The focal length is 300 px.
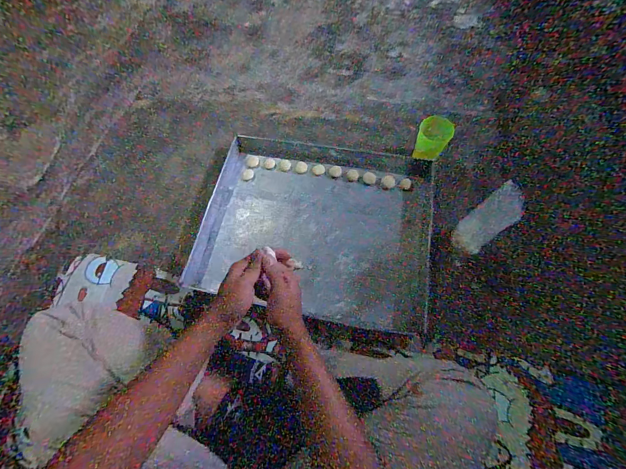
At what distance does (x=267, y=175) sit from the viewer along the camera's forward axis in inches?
31.45

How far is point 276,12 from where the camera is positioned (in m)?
0.972

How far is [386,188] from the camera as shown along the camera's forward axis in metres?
0.726

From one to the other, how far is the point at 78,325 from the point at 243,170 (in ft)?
1.587

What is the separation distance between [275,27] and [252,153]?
0.475 meters

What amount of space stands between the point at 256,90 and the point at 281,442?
894mm

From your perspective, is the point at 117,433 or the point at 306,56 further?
the point at 306,56

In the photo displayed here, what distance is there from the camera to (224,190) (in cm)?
76.5

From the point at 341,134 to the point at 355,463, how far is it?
71.5 centimetres

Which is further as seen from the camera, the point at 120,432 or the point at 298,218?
the point at 298,218

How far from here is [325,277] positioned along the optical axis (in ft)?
2.206

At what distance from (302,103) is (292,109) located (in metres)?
0.042

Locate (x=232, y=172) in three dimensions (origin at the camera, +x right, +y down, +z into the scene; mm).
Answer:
(-213, -164, 789)

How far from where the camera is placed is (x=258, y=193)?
780 mm

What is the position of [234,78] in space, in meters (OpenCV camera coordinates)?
(-0.243, -0.482, 0.926)

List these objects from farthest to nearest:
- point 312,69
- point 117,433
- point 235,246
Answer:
point 312,69 > point 235,246 > point 117,433

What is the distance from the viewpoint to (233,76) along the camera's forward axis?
3.042 feet

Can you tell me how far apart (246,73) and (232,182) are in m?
0.397

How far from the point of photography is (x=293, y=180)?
2.591 feet

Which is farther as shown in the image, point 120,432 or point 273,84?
point 273,84

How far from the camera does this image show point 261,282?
0.448 meters

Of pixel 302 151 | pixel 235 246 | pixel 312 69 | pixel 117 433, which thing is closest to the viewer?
pixel 117 433

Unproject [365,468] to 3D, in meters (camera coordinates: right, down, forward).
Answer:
(0.070, 0.310, 0.397)
